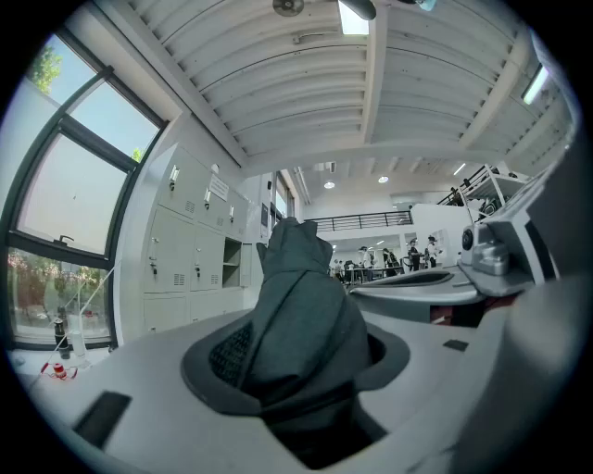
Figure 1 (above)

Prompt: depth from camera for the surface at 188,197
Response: 0.72 m.

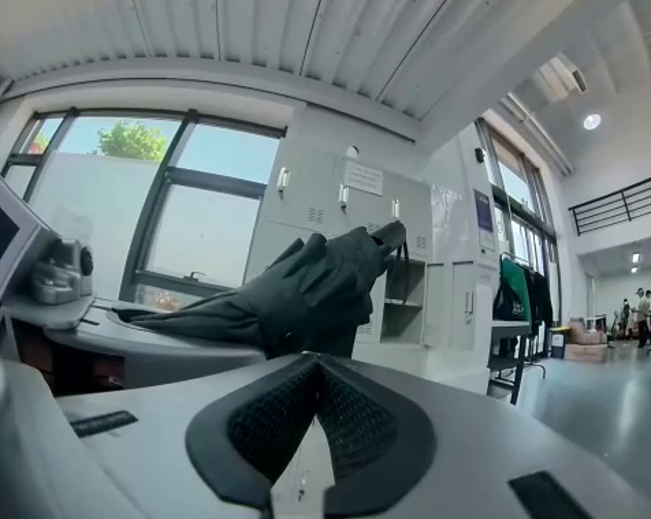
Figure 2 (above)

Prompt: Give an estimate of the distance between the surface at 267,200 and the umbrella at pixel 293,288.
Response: 0.76 m.

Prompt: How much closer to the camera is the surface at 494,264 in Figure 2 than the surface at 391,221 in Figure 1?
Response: 4.22 m.

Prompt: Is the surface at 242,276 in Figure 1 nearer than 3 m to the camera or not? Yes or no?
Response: Yes.

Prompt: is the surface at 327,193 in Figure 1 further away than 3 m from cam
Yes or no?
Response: Yes.

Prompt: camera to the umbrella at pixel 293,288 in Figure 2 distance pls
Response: 0.14 m.

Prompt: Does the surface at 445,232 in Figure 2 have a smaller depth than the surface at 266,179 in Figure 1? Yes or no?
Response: Yes.

